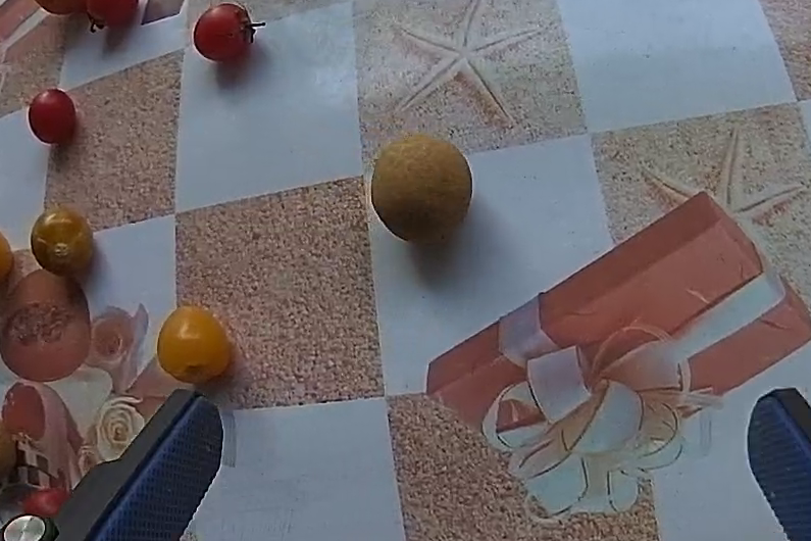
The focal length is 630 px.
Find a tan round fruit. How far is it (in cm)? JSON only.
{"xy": [421, 177], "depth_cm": 15.5}
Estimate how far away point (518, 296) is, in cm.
16.6
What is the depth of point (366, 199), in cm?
17.9
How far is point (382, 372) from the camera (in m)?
0.164
